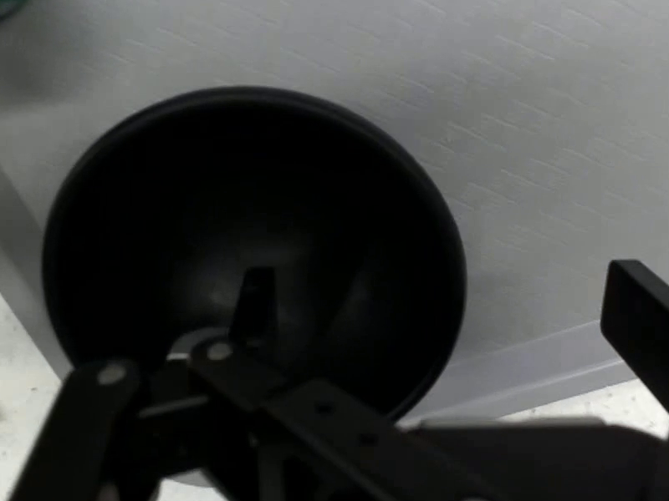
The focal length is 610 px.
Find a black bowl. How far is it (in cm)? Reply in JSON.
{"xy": [243, 179], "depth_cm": 19.8}
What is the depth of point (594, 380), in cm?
24.1
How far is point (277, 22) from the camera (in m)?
0.205
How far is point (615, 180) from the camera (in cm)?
22.4
